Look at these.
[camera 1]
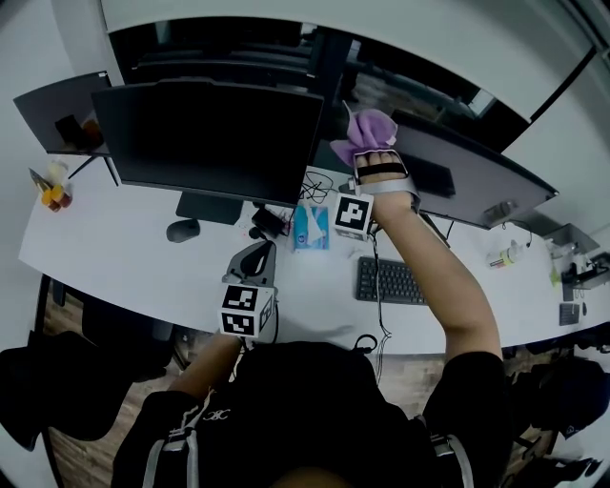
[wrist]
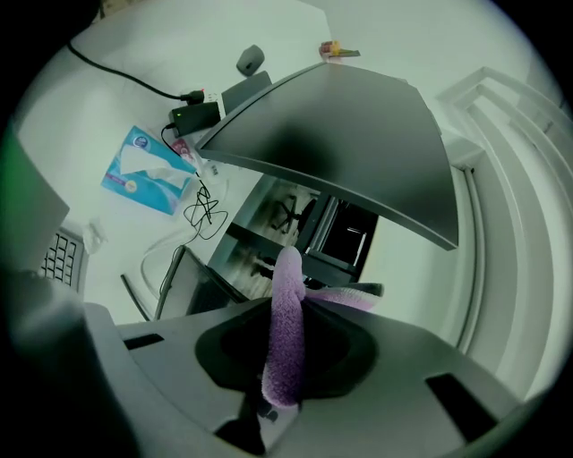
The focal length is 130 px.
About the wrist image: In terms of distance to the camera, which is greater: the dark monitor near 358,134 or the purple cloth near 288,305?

dark monitor

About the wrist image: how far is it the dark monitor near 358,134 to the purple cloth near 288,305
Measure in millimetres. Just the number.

204

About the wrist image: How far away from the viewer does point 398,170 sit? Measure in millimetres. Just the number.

120

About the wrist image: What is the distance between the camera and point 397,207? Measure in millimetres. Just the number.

107

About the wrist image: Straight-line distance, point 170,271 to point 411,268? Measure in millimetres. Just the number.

746

